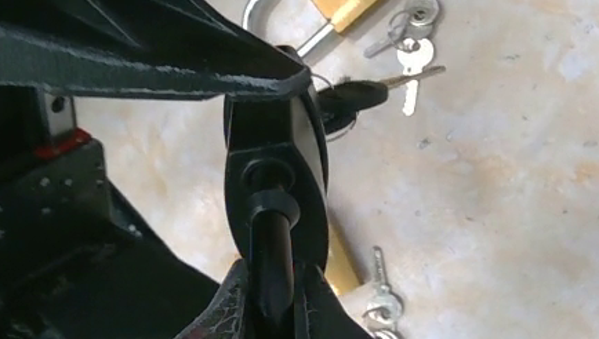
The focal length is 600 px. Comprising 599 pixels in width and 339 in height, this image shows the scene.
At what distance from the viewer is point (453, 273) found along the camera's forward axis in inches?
12.93

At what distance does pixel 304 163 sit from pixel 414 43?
0.22 metres

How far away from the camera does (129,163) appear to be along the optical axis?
0.42 meters

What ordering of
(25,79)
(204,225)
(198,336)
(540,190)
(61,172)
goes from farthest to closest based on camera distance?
(204,225)
(540,190)
(61,172)
(25,79)
(198,336)

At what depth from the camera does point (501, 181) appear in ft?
1.05

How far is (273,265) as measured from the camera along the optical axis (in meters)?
0.12

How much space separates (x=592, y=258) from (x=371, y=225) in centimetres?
11.8

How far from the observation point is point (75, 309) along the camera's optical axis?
19.2 cm

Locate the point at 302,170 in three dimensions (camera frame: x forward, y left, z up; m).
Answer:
(0.145, -0.001, 0.000)

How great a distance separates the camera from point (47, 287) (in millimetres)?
198

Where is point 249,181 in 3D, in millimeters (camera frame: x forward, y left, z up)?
(143, 12, -3)

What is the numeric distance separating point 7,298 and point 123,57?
0.11 m

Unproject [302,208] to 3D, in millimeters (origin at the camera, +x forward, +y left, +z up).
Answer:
(149, -1, -10)

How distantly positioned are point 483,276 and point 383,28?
152 millimetres

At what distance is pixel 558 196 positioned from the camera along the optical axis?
308mm

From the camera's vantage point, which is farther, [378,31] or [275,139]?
[378,31]

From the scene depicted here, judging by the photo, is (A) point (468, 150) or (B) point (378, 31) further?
(B) point (378, 31)

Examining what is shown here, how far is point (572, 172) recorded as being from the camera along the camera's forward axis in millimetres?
306

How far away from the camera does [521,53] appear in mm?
318

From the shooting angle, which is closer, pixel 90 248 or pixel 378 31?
pixel 90 248

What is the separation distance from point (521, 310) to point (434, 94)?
0.13 m

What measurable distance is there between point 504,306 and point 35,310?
234mm

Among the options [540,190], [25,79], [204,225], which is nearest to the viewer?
[25,79]
